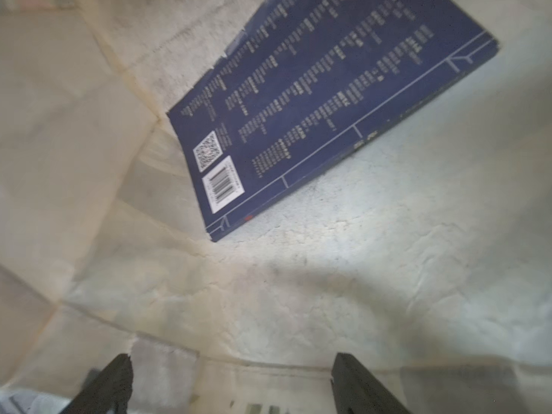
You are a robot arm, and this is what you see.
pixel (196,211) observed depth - 19 centimetres.
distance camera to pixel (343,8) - 16 centimetres.
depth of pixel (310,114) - 16 centimetres.
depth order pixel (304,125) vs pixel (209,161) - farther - Pixel (209,161).
